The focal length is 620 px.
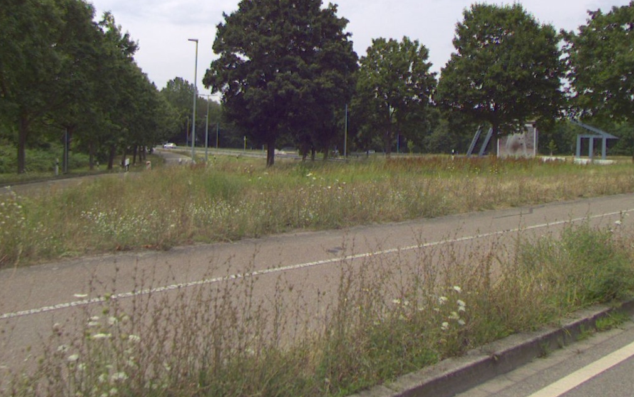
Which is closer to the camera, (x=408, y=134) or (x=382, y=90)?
(x=382, y=90)

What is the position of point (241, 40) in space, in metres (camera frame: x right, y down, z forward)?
(-5.39, -10.86, 43.67)

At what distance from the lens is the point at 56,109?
1876 inches

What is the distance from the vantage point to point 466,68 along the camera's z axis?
172ft

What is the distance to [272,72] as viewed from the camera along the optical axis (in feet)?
142

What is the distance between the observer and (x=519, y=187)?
51.3 feet

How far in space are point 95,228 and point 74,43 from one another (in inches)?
1351

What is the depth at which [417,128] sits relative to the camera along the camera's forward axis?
58.5 meters

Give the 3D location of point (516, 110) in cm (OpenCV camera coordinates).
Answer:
(1716, -734, 5456)

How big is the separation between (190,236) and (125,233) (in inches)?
36.1

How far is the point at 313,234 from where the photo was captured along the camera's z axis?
8.41 meters

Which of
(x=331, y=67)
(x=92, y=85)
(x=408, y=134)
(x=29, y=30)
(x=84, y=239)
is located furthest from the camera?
(x=408, y=134)

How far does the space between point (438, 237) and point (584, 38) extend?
47738mm

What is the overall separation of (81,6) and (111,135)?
27.4 metres

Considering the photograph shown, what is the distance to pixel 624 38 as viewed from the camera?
4925 centimetres

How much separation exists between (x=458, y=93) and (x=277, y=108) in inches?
629

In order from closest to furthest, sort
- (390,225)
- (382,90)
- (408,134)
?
(390,225)
(382,90)
(408,134)

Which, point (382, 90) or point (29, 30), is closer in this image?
point (29, 30)

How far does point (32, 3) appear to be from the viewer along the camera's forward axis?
96.7 ft

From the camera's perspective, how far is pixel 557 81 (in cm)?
5175

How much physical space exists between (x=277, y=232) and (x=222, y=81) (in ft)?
124

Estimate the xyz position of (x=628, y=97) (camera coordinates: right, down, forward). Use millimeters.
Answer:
(24436, -7695, 50349)

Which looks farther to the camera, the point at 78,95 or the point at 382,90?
the point at 382,90
